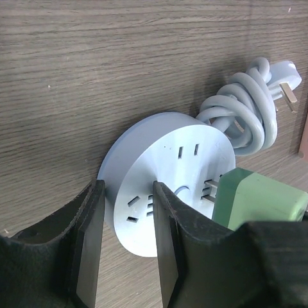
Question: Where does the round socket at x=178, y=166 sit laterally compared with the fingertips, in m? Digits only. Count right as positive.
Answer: 0.031

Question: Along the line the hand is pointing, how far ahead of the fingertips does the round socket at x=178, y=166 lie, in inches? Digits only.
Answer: 0.5

